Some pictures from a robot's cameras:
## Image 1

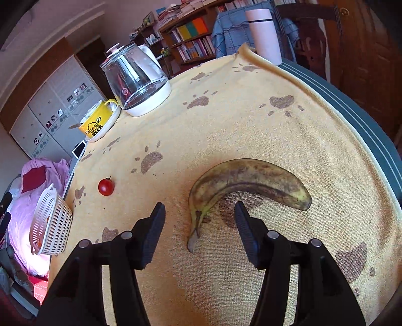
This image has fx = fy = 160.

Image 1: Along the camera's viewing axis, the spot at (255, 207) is 14 centimeters out.
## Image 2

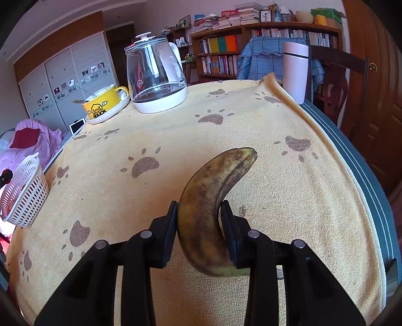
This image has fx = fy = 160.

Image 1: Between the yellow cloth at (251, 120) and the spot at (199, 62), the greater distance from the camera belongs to the spot at (199, 62).
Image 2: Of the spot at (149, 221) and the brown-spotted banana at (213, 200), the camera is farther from the spot at (149, 221).
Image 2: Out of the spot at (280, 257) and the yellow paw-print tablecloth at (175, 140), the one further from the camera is the yellow paw-print tablecloth at (175, 140).
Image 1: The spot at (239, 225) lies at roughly 10 centimeters from the camera.
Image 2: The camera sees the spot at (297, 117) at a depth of 25 centimeters.
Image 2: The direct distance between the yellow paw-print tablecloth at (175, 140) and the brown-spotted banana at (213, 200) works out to 16 centimeters.
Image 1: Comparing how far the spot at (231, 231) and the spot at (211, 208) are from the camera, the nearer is the spot at (231, 231).
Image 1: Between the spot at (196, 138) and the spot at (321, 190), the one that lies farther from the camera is the spot at (196, 138).
